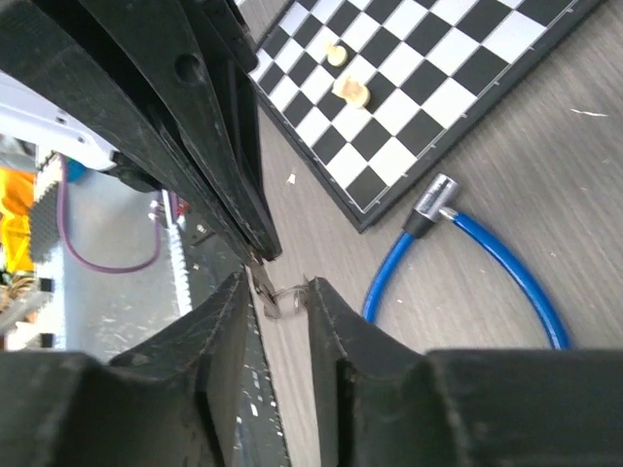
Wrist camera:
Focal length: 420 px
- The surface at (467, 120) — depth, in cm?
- 37.4 centimetres.
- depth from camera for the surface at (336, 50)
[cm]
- 46.3 centimetres.
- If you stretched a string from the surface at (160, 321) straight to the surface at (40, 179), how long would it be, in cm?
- 62.4 centimetres.
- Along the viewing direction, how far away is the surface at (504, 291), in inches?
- 13.8 inches.
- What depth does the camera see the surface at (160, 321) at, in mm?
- 597 millimetres.
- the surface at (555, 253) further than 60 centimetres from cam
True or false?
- False.
